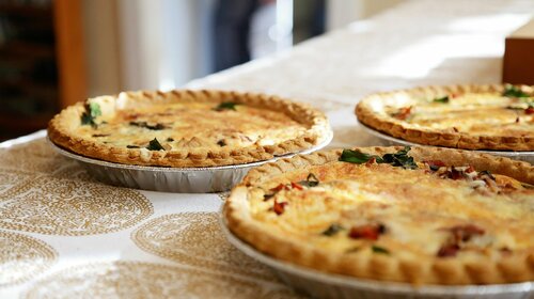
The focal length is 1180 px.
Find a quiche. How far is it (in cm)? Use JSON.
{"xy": [187, 128], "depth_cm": 105.1}
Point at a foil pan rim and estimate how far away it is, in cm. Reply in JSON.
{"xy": [185, 170], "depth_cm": 92.6}
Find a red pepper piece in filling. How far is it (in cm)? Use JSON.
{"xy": [366, 232], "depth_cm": 77.0}
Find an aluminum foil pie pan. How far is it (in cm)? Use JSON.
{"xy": [172, 173], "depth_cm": 93.2}
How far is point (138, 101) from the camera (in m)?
1.164
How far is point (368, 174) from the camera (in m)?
0.895
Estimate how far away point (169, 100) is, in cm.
118.0
